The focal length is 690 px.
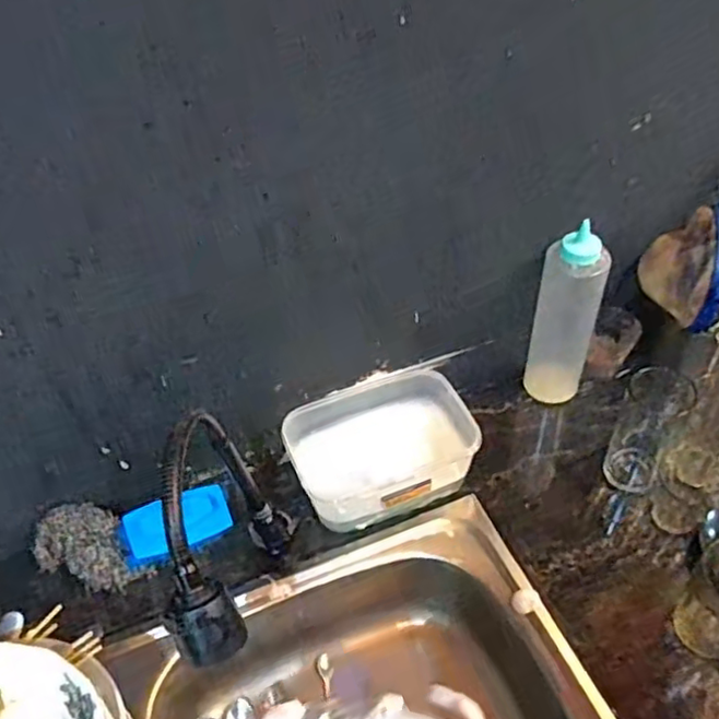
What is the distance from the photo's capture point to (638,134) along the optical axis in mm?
735

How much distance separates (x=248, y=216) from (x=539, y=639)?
48.1 cm

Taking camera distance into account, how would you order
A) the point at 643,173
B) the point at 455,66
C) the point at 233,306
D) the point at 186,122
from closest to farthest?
the point at 186,122, the point at 455,66, the point at 233,306, the point at 643,173

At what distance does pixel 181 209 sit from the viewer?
1.905ft

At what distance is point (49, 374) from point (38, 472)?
0.129 metres

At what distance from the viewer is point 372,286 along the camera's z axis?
0.721 metres

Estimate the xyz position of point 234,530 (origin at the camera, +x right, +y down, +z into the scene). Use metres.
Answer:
(-0.137, 0.192, 0.747)

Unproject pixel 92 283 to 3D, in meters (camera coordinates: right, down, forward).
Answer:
(-0.219, -0.058, 0.591)

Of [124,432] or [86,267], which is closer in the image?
[86,267]

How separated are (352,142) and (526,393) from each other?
0.424 meters

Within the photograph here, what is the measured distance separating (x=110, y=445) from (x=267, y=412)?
0.166 m

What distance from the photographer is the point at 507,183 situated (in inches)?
27.79

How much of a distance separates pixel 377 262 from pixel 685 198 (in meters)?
0.391

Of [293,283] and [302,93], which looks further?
[293,283]

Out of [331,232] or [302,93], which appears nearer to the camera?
[302,93]

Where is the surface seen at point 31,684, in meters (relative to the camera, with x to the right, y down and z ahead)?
(-0.257, 0.257, 0.523)

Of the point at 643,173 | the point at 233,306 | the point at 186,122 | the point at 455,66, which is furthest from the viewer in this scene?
the point at 643,173

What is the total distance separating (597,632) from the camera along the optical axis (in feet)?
2.154

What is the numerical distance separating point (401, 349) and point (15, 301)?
392mm

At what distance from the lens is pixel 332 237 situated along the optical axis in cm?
66.0

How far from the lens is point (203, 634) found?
458 mm

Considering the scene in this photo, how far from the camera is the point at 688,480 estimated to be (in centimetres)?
75.0

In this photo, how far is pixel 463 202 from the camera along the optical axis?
69.9 centimetres
